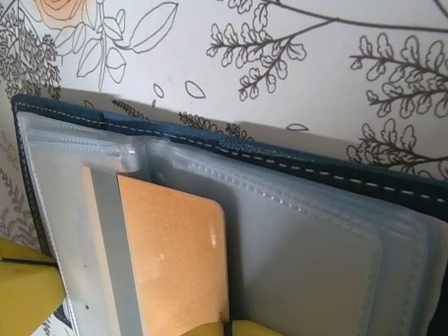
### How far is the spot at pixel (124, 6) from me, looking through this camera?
10.6 cm

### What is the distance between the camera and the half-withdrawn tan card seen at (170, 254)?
9.8 cm

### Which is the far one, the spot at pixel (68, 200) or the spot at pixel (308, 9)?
the spot at pixel (68, 200)

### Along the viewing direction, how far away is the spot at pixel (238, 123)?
9.0 cm

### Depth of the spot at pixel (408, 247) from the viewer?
6.5 cm

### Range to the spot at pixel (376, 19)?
6.7 cm

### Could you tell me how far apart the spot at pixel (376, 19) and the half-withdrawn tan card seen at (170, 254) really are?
6.9 cm

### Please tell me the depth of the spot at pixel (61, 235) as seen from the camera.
14.0 cm

